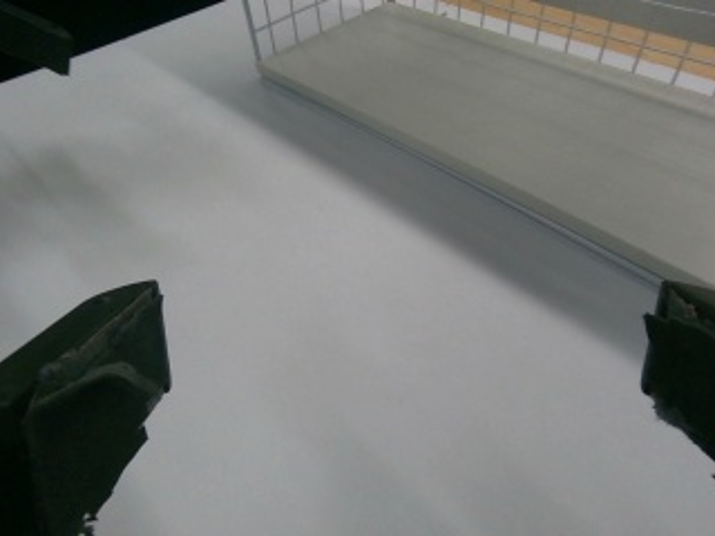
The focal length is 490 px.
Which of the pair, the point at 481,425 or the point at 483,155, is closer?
the point at 481,425

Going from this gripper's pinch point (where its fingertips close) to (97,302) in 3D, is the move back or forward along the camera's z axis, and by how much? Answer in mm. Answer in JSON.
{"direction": "back", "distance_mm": 33}

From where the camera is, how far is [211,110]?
370mm

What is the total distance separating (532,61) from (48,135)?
0.36 meters

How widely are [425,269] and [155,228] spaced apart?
160mm

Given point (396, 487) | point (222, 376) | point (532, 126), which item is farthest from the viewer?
point (532, 126)

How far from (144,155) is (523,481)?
0.31 m

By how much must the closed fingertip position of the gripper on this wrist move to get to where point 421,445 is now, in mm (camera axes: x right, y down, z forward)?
(15, 63, 78)

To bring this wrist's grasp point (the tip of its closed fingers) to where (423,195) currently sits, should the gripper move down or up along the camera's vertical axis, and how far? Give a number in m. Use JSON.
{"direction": "up", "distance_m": 0.049}

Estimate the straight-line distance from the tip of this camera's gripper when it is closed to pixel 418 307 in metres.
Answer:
0.12

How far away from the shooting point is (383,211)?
0.28 metres

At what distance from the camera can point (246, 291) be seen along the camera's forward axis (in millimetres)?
249

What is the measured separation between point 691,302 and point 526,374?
5.29 inches

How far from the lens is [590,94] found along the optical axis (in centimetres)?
31.9

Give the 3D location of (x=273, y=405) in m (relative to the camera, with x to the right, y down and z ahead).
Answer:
(-0.036, 0.058, 0.207)

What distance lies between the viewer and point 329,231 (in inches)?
10.77

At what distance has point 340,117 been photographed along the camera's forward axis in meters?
0.35

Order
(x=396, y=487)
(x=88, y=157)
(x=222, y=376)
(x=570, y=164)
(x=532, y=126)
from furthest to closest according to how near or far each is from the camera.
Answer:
(x=88, y=157) > (x=532, y=126) > (x=570, y=164) > (x=222, y=376) > (x=396, y=487)

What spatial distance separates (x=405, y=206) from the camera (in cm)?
28.1

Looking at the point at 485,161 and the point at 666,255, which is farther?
the point at 485,161

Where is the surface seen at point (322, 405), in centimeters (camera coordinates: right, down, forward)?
(-1.5, 5.8, 20.5)

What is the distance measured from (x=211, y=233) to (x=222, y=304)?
0.181 feet

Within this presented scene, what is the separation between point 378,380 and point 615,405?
0.317 ft

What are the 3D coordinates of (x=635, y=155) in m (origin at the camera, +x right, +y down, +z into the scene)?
(0.158, -0.064, 0.274)

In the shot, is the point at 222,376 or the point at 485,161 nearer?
the point at 222,376

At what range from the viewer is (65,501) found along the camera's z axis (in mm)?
61

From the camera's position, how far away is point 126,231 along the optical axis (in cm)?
28.7
